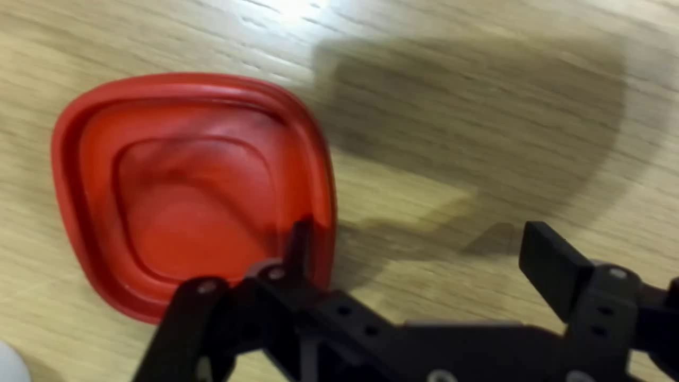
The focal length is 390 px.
### distance the spot at (x=187, y=221) and the spot at (x=506, y=18)
Measure in meters. Roughly is fine.
0.15 metres

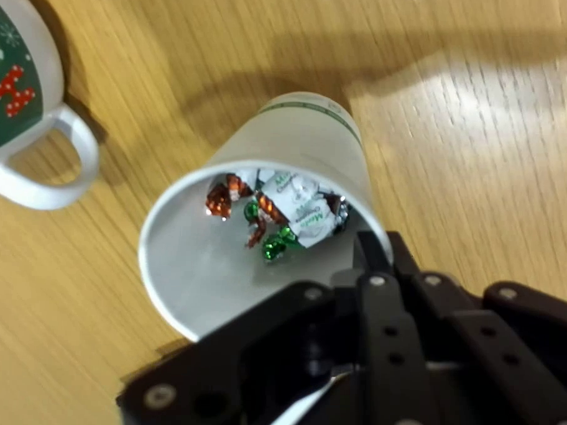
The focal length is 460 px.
### distance the spot at (x=128, y=61) and the spot at (x=524, y=312)
Measure in meters. Roughly is fine.
0.24 metres

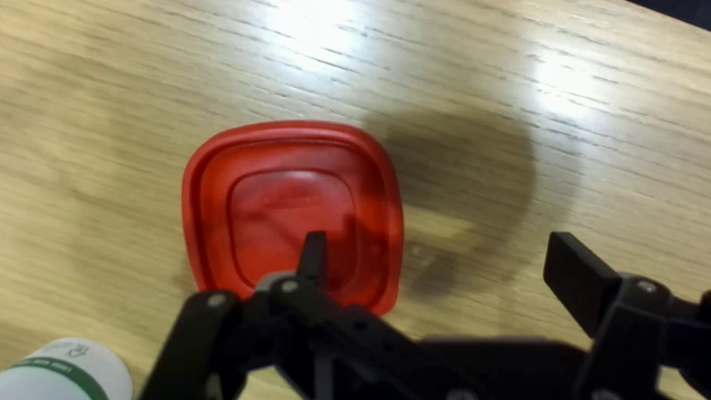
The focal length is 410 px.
### distance the spot at (x=401, y=38) and the spot at (x=564, y=285)
Measure in meters. Roughly is fine.
0.13 metres

